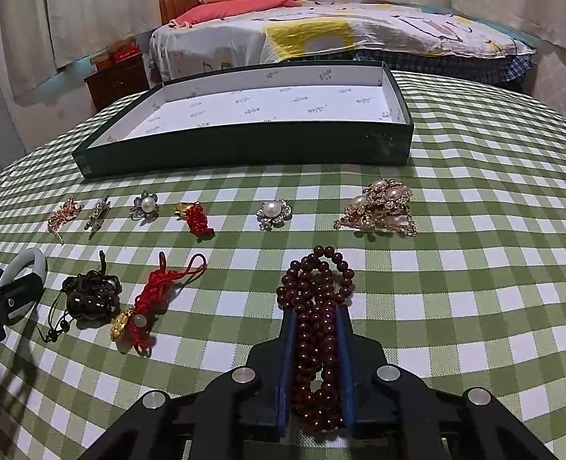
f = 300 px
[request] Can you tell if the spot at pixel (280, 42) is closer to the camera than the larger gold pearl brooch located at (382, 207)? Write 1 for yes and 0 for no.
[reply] 0
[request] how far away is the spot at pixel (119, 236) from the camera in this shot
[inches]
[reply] 7.7 in, roughly.
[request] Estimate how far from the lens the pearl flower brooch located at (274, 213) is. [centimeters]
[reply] Roughly 18.0 cm from the viewpoint.
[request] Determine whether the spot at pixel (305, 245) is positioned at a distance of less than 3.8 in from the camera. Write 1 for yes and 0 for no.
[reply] 0
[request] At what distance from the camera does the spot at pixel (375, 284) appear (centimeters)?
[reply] I'd estimate 14.0 cm.
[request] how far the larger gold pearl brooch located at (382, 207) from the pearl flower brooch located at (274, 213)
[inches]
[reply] Best guess: 2.6 in.
